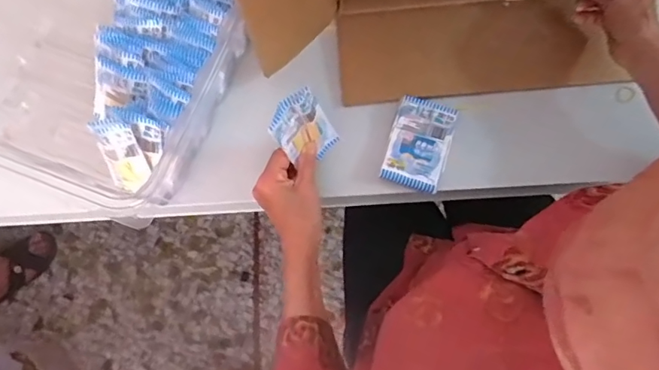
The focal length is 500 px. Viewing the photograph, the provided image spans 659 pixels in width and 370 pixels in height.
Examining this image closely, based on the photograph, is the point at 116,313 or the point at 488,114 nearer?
the point at 488,114

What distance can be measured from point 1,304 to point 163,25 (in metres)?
1.00

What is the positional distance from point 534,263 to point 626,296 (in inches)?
9.14

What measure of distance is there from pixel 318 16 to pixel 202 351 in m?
0.87

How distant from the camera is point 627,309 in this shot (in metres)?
0.13

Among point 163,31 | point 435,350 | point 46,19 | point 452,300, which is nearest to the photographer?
point 435,350

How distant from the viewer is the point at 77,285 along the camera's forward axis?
1.26 meters

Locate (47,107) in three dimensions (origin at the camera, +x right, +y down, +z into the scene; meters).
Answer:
(-0.365, -0.100, 0.647)

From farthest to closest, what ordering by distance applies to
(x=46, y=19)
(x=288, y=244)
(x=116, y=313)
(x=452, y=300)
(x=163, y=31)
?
(x=116, y=313), (x=46, y=19), (x=163, y=31), (x=288, y=244), (x=452, y=300)

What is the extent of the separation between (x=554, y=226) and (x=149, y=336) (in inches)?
42.77

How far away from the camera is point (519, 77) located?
61.8 centimetres

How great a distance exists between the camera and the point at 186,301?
4.023 feet

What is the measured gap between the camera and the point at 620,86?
612 millimetres

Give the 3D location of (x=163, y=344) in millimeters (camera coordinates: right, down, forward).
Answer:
(-400, 385, 1204)

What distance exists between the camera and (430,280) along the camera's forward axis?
1.267 feet

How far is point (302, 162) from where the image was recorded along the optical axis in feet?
1.80

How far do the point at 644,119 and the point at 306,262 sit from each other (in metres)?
0.45

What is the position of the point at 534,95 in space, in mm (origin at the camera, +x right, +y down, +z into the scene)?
(254, -111, 619)

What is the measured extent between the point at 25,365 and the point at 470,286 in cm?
104.3

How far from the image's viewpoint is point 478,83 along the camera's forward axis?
61.2 cm

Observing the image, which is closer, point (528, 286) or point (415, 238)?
point (528, 286)

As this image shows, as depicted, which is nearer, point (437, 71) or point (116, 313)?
point (437, 71)

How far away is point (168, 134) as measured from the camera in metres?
0.54
